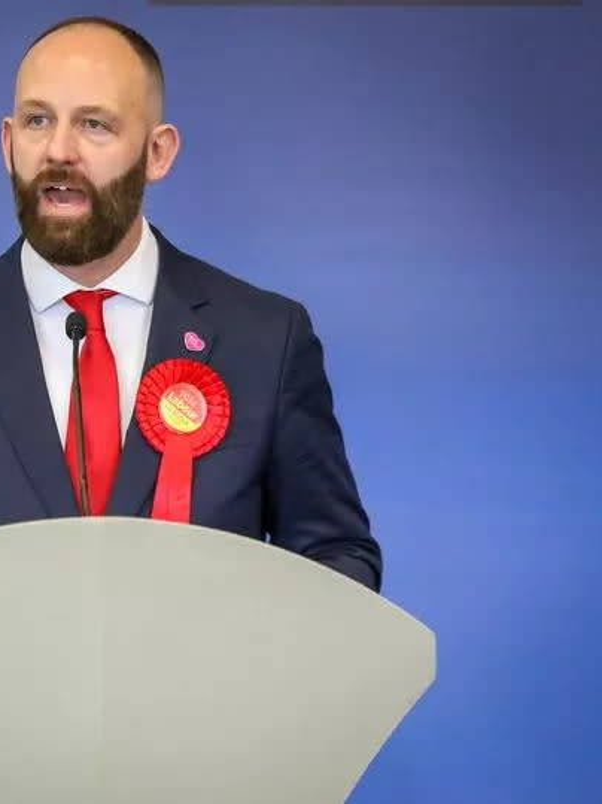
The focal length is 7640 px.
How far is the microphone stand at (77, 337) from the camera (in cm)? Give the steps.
Edges: (77, 311), (81, 514)
Physical size ~ 19.4 cm
Size in pixels = sqrt((81 - 77)**2 + (514 - 311)**2) = 203 px
Distance = focal length * physical size / size in pixels = 7640 * 19.4 / 203 = 730.1 cm
